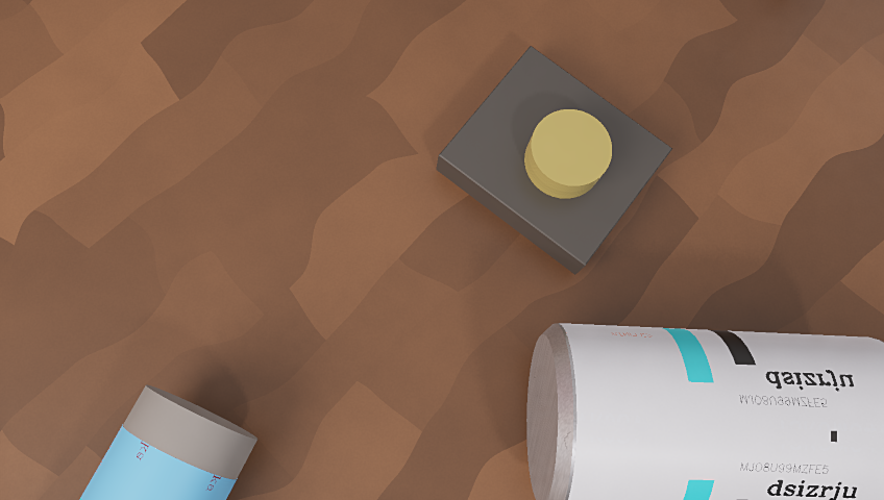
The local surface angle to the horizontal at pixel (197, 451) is 26 deg.
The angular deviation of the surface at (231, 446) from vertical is 37 deg.
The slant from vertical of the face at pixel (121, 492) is 74 deg.
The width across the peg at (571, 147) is 3 cm.
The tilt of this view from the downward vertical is 14 deg.
